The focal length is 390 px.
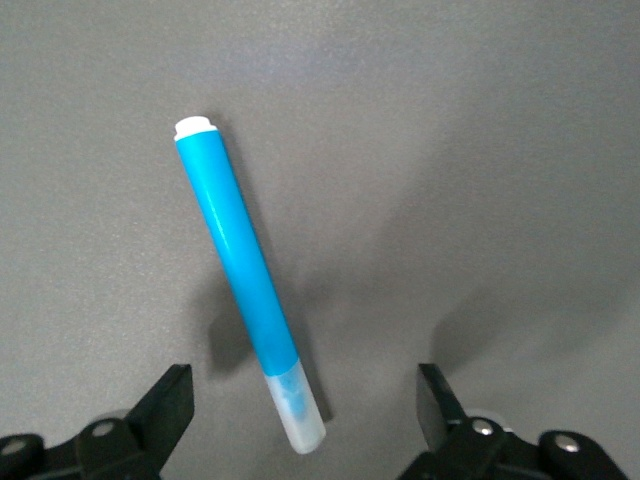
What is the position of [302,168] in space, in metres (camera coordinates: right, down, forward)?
(-0.008, -0.027, 0.146)

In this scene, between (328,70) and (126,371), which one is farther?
(126,371)

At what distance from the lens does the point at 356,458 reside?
16.9 cm

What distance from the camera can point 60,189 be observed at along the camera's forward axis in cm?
14.7

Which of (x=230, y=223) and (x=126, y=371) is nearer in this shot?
(x=230, y=223)

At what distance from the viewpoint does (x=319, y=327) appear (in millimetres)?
157

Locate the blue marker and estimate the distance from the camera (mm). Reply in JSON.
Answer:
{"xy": [241, 276], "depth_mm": 140}

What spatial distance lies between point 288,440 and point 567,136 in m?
0.166

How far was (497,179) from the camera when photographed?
0.480 feet

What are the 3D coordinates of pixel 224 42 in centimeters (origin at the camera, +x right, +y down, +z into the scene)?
(-3.5, -7.1, 13.7)

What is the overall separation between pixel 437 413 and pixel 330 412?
59 millimetres

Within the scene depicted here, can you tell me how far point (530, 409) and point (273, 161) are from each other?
149 millimetres

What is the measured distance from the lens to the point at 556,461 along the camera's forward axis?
0.089 metres

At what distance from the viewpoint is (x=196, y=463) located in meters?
0.169

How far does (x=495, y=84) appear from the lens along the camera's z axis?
140mm

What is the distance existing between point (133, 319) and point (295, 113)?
0.342 ft

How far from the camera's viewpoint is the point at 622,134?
0.143 metres
